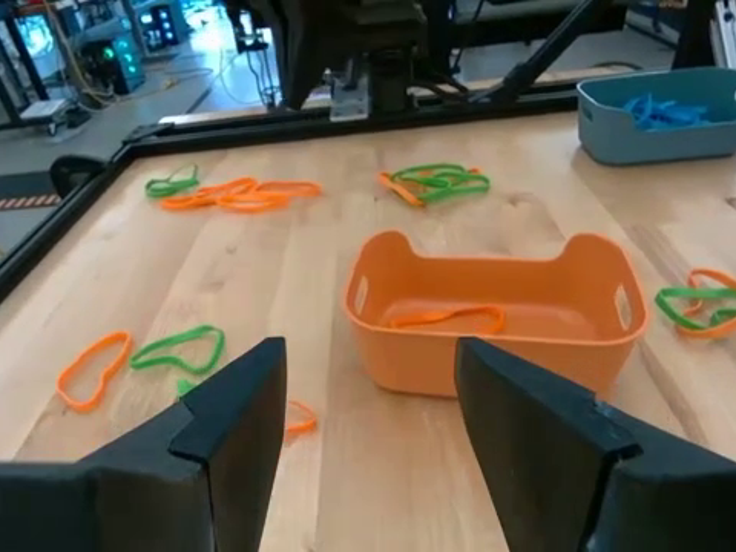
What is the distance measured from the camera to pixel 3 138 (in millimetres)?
3827

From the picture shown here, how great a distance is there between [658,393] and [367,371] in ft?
0.529

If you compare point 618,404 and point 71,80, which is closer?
point 618,404

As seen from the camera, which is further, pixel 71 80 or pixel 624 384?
pixel 71 80

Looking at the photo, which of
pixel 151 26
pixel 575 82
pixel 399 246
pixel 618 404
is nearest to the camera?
pixel 618 404

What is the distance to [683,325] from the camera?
31.6cm

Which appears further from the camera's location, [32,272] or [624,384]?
[32,272]

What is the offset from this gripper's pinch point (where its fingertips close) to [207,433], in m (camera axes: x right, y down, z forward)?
(-0.022, 0.000, -0.047)

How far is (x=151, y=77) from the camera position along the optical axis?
4670 mm

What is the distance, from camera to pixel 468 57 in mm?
964

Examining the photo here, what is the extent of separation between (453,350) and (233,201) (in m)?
0.349

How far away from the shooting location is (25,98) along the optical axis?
3817 millimetres

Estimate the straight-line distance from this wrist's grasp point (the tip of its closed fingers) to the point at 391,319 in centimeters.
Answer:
23.4

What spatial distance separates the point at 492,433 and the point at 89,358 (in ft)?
1.122

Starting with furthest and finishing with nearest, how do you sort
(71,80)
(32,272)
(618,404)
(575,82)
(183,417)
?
(71,80) > (575,82) > (32,272) > (618,404) > (183,417)

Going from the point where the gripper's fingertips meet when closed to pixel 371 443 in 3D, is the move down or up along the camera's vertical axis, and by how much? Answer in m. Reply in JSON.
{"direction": "down", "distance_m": 0.072}

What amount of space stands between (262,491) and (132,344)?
31.6 cm

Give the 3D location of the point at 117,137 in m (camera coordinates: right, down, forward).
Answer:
(-1.840, -1.019, 3.504)

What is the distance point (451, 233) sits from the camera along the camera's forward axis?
1.439ft

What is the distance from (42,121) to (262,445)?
14.843 ft

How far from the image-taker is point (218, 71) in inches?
177.14

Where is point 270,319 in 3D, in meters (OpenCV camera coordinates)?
(-0.073, 0.032, 0.365)

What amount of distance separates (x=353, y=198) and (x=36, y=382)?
12.63 inches

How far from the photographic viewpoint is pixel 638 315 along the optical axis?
258mm

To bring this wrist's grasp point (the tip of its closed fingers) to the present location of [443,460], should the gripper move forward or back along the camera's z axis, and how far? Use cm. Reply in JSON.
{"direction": "forward", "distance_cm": 15.0}

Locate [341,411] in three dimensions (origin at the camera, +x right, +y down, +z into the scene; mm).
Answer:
(-16, 80, 290)

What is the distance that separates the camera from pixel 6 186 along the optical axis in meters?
2.982
